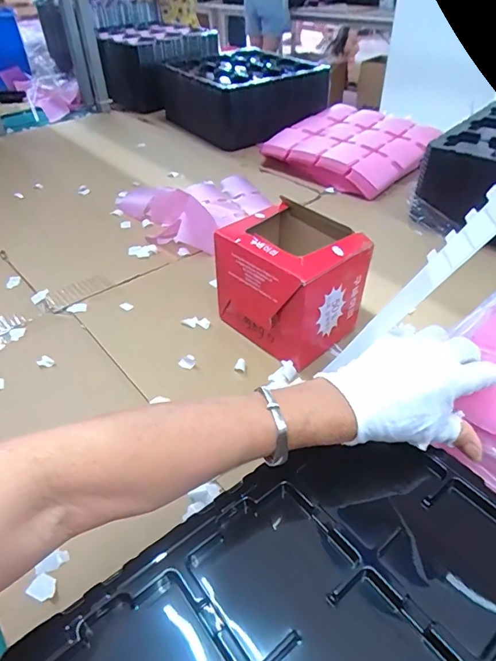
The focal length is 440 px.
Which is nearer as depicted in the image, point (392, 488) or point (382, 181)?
point (392, 488)

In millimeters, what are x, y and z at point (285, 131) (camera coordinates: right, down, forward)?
(90, -484, 1075)

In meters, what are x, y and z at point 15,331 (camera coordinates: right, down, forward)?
(-0.325, 0.001, 0.619)

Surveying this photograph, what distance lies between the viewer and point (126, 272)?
71.2 centimetres

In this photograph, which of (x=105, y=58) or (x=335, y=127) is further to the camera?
(x=105, y=58)

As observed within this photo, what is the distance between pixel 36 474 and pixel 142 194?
2.413 ft

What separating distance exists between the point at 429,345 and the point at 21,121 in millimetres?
1553

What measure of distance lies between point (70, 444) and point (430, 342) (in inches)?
11.39

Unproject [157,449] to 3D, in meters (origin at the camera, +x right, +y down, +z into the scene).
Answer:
(-0.057, 0.075, 0.281)

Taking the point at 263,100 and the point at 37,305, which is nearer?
the point at 37,305

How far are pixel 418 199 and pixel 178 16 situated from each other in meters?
1.571

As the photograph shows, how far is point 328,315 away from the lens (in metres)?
0.535

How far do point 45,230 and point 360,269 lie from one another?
0.828 m

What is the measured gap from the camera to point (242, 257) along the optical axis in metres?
0.515

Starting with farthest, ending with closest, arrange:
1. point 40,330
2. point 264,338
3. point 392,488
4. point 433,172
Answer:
point 433,172 → point 40,330 → point 264,338 → point 392,488

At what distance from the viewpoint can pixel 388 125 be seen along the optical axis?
3.434 feet

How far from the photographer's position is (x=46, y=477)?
24.9cm

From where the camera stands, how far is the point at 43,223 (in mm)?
1045

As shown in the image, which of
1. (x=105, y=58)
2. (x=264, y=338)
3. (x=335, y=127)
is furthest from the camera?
(x=105, y=58)

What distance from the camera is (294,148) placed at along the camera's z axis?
39.23 inches

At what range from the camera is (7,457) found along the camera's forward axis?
24.5cm

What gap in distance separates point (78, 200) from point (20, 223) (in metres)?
0.139

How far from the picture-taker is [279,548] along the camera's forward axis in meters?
0.399
